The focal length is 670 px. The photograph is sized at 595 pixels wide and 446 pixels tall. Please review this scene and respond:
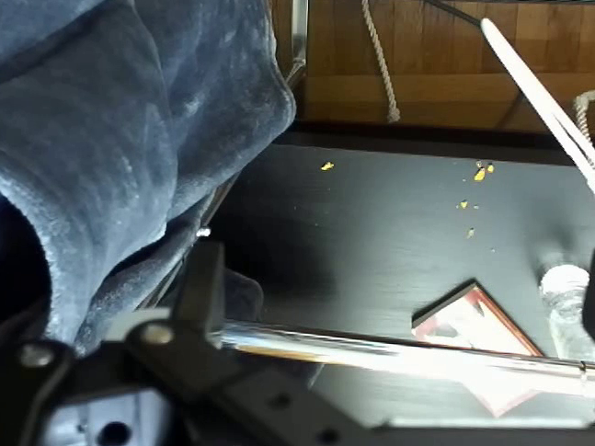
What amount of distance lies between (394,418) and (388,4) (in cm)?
67.8

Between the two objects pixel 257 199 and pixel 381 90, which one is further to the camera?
pixel 381 90

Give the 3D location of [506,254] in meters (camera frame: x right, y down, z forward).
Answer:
(0.257, 0.038, 0.844)

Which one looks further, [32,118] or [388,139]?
[388,139]

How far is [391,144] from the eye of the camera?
0.824 metres

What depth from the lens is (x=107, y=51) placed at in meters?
0.308

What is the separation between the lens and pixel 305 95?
1196 mm

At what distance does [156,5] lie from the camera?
37.6 cm

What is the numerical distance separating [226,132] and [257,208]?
362 mm

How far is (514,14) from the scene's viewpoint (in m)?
1.123

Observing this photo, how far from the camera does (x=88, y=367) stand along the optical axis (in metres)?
0.113

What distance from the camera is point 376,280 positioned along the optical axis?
889mm

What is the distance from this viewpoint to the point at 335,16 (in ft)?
3.848

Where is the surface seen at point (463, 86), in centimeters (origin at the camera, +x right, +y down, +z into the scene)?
(29.3, -24.1, 119.5)

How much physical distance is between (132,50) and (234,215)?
564 mm

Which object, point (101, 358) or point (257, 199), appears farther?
point (257, 199)

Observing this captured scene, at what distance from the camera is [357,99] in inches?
48.77

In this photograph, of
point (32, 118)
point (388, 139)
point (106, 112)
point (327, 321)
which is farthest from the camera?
point (327, 321)

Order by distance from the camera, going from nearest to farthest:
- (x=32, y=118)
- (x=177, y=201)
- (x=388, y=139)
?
(x=32, y=118)
(x=177, y=201)
(x=388, y=139)

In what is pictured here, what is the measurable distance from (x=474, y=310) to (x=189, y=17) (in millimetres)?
595

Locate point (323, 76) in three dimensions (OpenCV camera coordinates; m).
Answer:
(0.047, -0.269, 1.230)

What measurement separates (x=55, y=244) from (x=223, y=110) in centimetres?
27.8

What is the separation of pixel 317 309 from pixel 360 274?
83 millimetres
